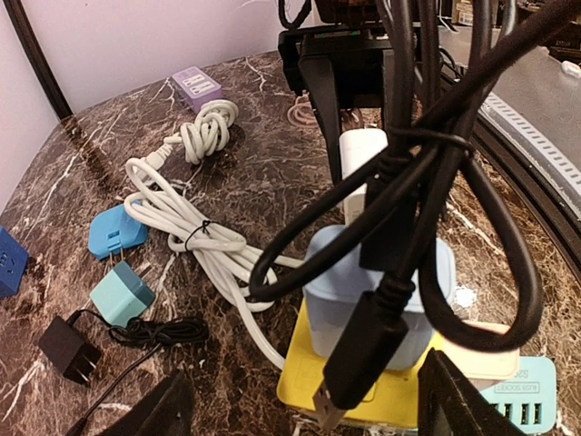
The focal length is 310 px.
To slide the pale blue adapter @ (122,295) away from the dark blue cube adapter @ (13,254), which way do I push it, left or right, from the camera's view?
Right.
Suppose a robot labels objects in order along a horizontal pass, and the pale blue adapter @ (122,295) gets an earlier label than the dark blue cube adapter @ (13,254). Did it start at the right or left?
Right.
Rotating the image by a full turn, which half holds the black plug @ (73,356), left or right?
Left.
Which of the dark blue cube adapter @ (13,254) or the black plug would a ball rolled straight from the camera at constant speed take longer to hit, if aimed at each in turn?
The dark blue cube adapter.
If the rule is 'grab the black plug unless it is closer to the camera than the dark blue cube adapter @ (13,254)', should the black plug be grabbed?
No.
